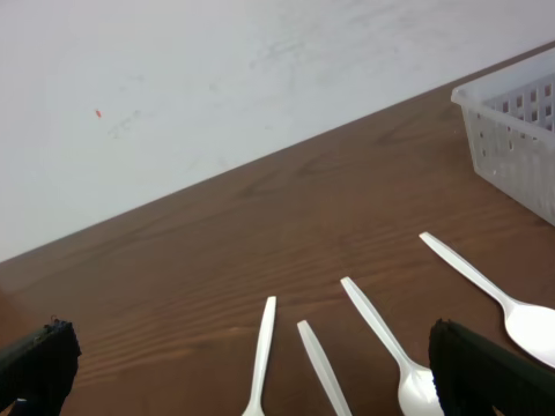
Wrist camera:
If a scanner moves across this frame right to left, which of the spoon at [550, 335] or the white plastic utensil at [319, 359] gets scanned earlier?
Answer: the spoon
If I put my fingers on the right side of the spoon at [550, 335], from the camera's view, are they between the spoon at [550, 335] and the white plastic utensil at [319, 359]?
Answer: no
